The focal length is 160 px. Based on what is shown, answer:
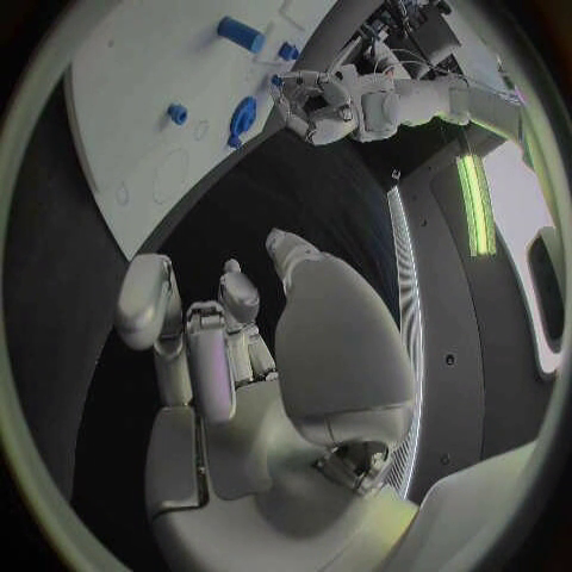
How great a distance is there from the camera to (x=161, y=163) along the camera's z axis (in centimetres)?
13.2

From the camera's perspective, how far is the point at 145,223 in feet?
0.533

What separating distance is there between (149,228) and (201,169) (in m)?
0.118

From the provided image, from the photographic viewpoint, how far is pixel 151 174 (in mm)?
127

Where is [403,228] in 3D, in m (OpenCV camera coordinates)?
(2.022, -0.756, 2.151)

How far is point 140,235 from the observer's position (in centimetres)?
16.1

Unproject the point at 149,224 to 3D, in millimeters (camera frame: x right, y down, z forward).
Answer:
(-182, -67, 172)

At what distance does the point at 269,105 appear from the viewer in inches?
11.25

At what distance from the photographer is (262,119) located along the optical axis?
316mm

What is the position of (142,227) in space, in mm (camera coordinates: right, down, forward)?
(-182, -61, 159)

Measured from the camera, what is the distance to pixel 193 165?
196 mm

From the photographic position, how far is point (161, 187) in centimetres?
15.7

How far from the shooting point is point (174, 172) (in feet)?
0.540
